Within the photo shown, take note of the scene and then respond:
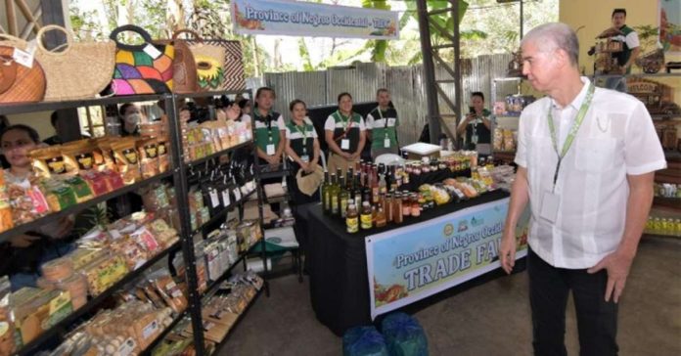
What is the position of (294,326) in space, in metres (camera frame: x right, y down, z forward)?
(-0.34, 1.09, 3.34)

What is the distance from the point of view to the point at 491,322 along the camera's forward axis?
325 cm

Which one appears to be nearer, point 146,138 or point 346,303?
point 146,138

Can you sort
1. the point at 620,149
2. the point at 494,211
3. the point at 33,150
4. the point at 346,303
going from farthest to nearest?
the point at 494,211, the point at 346,303, the point at 33,150, the point at 620,149

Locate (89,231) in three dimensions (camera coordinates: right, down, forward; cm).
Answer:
(-131, 28, 238)

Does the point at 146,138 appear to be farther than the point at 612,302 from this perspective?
Yes

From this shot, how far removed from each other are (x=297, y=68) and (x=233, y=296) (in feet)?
39.5

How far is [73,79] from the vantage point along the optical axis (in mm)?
1904

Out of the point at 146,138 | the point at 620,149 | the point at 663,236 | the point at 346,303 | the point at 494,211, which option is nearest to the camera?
the point at 620,149

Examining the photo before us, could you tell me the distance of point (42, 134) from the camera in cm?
509

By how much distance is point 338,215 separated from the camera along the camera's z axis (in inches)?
128

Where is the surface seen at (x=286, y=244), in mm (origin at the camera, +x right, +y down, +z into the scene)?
(-485, 589, 4059)

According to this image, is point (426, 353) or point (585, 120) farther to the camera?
point (426, 353)

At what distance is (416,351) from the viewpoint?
2.54 metres

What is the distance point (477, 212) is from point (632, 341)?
1.28 m

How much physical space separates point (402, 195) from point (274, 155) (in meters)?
2.03

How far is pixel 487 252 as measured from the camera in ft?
12.0

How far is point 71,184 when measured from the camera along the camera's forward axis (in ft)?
6.22

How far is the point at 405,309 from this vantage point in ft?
10.7

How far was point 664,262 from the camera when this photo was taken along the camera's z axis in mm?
4188

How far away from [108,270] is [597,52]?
4985 mm

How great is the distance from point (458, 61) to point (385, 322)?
6489 mm

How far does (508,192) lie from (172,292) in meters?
2.72
